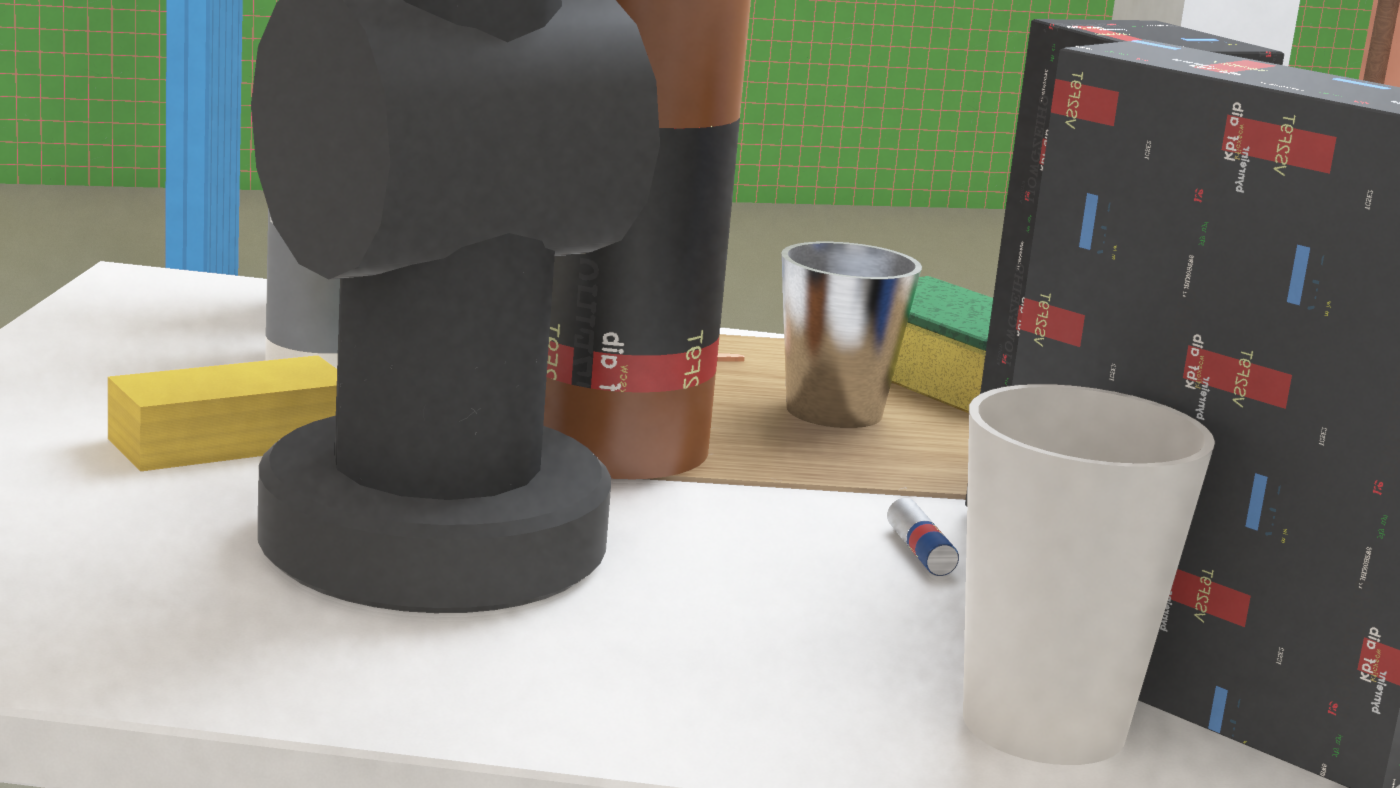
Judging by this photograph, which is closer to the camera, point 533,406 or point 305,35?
point 305,35

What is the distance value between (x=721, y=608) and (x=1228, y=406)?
0.677 ft

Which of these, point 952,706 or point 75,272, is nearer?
point 952,706

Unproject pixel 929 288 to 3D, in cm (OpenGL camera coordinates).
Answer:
(12.2, 5.6, -108.0)

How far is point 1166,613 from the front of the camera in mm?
712

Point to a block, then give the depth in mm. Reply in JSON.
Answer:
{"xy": [216, 410], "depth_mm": 862}

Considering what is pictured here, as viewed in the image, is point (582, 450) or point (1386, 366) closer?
point (1386, 366)

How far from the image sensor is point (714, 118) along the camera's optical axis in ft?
2.788

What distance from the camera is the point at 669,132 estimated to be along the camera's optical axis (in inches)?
33.05

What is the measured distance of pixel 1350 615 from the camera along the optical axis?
0.666 metres

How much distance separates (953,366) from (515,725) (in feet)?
1.351

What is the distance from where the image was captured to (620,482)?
88.9 cm

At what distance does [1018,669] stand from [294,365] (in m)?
0.390

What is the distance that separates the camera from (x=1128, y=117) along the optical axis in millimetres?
687

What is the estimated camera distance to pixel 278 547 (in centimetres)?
76.0

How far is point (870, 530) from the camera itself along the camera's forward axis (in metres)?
0.861

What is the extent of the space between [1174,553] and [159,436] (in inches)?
16.82

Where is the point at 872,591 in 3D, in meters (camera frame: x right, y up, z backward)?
(0.068, -0.078, -0.799)
